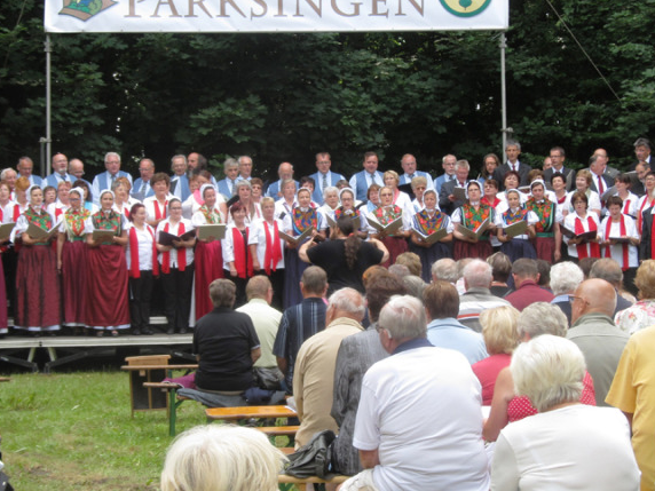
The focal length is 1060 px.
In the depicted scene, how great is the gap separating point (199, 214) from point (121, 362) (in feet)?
8.03

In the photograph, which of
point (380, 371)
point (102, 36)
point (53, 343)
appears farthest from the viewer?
point (102, 36)

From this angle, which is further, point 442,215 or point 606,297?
point 442,215

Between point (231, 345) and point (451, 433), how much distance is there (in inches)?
155

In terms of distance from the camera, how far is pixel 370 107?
20.2m

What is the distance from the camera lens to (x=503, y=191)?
50.4 ft

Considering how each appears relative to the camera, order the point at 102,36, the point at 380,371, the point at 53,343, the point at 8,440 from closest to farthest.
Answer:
1. the point at 380,371
2. the point at 8,440
3. the point at 53,343
4. the point at 102,36

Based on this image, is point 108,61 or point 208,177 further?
point 108,61

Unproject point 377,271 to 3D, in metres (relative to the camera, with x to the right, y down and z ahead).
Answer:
(0.34, 0.18, 7.26)

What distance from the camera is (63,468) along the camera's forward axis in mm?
8136

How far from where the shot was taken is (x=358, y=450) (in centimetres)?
528

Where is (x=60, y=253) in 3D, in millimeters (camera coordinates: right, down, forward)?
(-3555, 106, 14004)

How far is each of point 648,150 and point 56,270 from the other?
8.98m

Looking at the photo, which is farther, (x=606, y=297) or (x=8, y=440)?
(x=8, y=440)

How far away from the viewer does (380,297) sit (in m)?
6.57

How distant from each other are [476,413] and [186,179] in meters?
11.3

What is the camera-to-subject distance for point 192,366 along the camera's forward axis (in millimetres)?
10263

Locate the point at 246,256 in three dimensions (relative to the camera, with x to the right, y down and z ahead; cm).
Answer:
(-109, 15, 1429)

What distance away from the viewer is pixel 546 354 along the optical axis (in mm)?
3806

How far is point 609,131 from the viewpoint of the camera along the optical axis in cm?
2174

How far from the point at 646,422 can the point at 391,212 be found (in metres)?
9.58

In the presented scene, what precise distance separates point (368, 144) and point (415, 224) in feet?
19.8

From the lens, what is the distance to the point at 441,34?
887 inches
